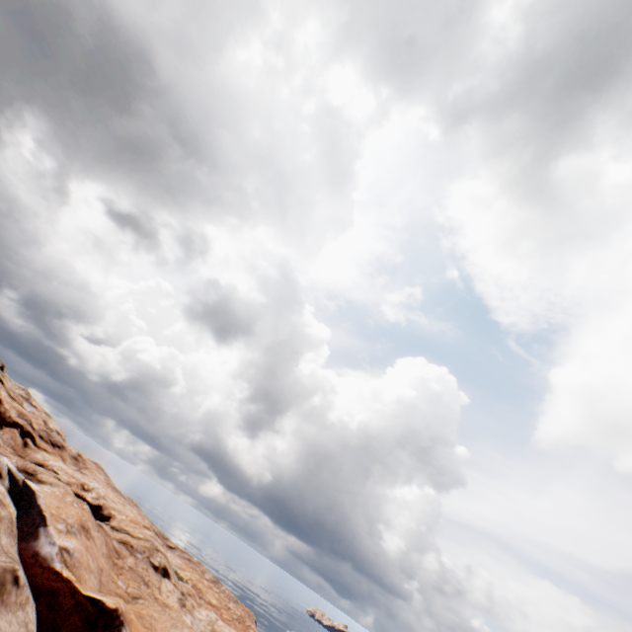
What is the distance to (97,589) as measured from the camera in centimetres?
2275

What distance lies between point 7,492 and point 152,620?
1441 cm

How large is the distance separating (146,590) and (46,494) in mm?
12701

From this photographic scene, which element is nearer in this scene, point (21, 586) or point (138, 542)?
point (21, 586)

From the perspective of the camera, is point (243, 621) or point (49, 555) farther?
point (243, 621)

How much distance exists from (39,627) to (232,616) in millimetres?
35777

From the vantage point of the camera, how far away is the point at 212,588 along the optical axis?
160 feet

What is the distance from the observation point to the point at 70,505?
25.0m

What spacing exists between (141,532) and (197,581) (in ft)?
69.7

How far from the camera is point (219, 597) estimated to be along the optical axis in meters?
47.4

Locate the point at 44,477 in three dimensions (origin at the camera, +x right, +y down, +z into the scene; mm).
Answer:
(-22678, 13508, 26438)

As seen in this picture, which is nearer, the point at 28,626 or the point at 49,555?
the point at 28,626

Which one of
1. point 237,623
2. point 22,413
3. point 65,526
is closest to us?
point 65,526

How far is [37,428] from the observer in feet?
139

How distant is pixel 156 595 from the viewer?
92.8 ft

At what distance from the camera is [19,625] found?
14648mm

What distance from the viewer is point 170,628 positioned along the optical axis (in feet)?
81.7

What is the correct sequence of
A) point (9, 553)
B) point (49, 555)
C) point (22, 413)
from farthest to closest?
1. point (22, 413)
2. point (49, 555)
3. point (9, 553)

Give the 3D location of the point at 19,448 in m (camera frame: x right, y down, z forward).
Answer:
(-36.04, 16.13, 38.38)

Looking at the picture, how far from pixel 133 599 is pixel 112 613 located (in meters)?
8.18

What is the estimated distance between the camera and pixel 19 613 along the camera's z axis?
1502 cm

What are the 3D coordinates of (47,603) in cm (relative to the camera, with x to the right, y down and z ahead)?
(-1623, 1742, 1912)

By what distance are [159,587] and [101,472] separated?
28445mm
